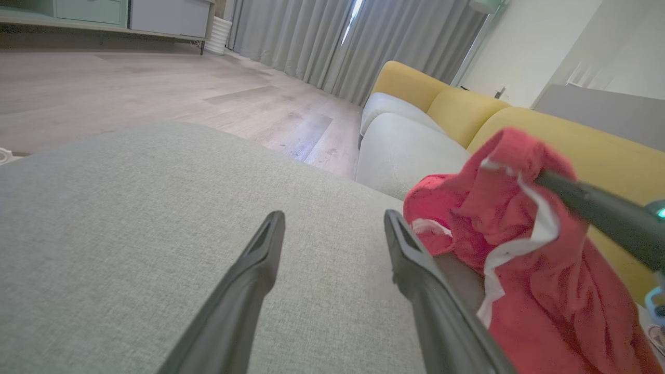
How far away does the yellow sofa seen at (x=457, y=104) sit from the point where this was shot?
Around 192.4 centimeters
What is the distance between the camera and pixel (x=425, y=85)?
Around 252.5 centimeters
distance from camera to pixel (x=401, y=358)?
Around 17.8 centimeters
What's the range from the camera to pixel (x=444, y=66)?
Around 318.0 centimeters
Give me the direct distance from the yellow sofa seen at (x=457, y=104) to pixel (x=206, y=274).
Around 218.2 centimeters
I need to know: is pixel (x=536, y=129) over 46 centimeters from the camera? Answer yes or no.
Yes
